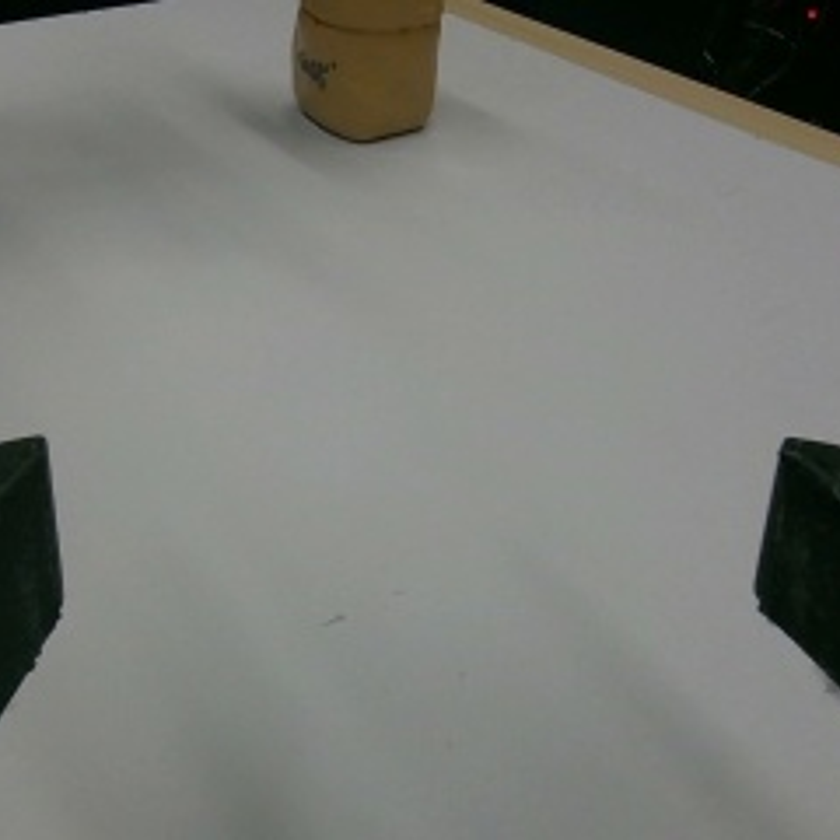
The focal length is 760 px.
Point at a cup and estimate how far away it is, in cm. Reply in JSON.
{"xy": [365, 64], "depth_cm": 38.1}
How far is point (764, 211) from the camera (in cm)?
36.4
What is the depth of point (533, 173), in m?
0.391
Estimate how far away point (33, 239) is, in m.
0.334
